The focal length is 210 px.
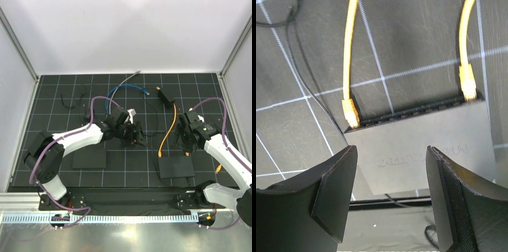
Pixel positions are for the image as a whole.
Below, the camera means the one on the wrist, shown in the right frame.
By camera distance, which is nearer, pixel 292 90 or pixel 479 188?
pixel 479 188

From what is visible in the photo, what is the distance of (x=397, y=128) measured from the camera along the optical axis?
0.224 meters

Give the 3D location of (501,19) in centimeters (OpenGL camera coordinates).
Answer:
(10.6, 9.5, -17.5)

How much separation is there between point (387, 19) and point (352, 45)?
0.045m

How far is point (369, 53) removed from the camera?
217 millimetres

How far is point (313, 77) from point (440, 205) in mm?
205

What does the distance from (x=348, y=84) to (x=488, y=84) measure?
0.151 m

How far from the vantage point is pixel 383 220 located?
336 millimetres

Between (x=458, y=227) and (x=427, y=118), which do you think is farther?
(x=427, y=118)

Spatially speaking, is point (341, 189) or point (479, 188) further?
point (341, 189)

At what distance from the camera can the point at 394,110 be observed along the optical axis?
241mm

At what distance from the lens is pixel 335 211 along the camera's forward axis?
0.323ft

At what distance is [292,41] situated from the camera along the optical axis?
232 mm

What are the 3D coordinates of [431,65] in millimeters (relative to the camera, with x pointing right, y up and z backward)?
(51, 62, -208)

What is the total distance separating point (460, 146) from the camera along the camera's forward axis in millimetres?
216

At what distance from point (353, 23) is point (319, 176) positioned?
17.2cm

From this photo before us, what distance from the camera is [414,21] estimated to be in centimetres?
19.3

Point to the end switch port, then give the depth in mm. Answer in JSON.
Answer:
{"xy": [354, 124], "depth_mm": 246}
